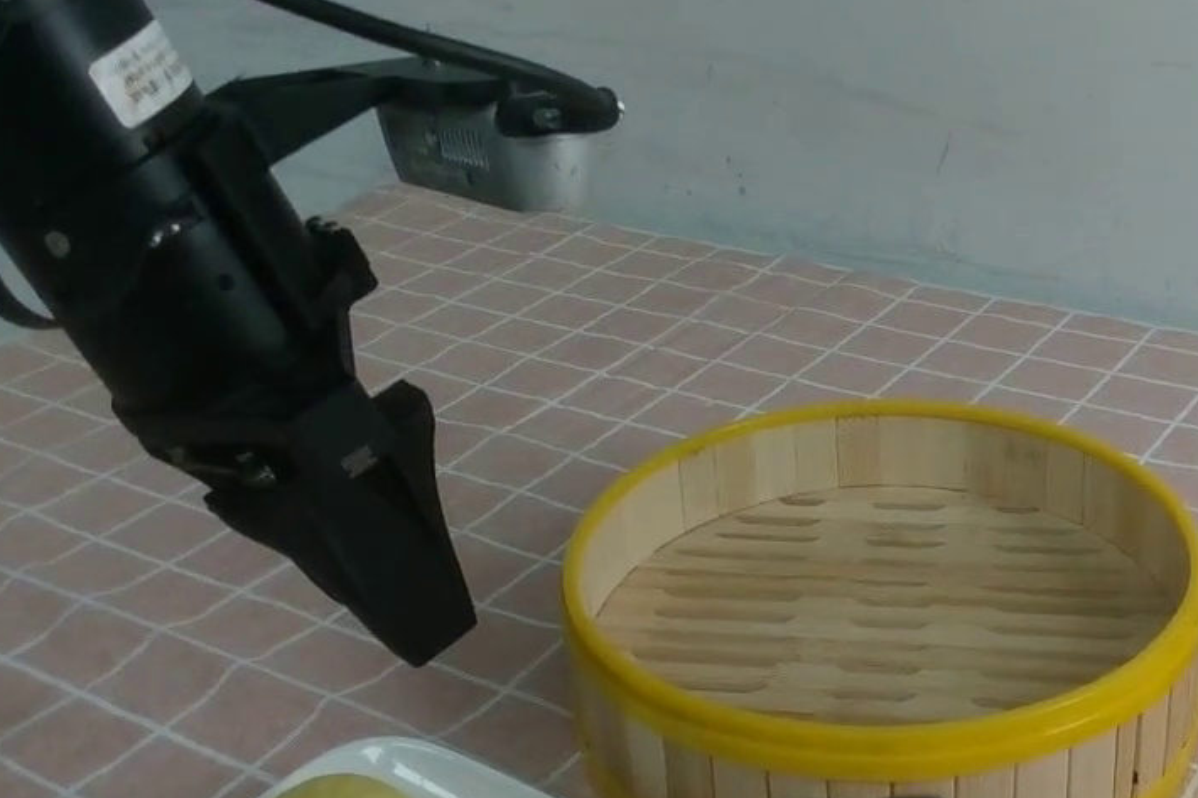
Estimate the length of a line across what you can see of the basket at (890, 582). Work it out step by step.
Actual size ~ 20.2 cm
Opposite edges: (566, 625), (1195, 659)
Size in the image = sqrt((1195 - 566)**2 + (659 - 625)**2) = 630 px
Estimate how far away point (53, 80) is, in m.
0.312
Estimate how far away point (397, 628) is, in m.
0.392
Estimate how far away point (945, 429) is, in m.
0.628
